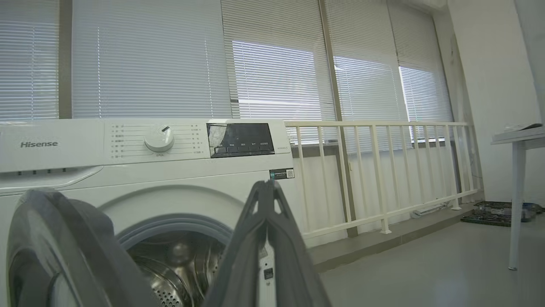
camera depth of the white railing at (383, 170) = 155 centimetres
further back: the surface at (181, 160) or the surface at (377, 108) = the surface at (377, 108)
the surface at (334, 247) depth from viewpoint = 144 centimetres
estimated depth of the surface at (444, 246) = 131 centimetres
